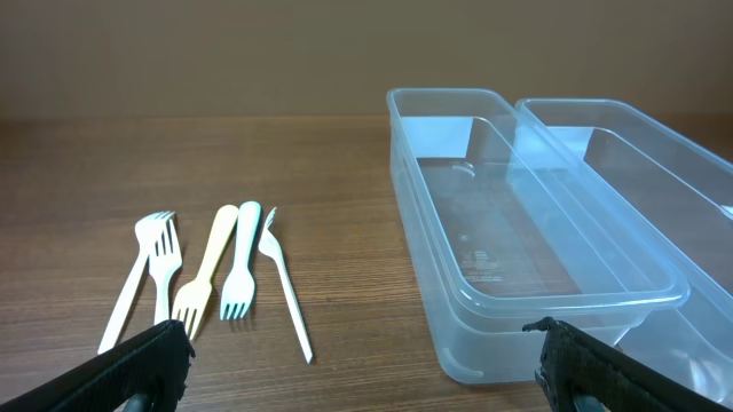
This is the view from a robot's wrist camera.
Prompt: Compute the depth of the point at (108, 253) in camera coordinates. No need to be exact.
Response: Maybe 34 cm.

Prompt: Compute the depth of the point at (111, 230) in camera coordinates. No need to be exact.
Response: Maybe 37 cm.

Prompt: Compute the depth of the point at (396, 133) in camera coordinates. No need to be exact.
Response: Maybe 35 cm.

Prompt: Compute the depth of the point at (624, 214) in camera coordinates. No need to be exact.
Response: Maybe 25 cm.

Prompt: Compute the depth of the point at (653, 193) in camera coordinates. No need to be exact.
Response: Maybe 39 cm.

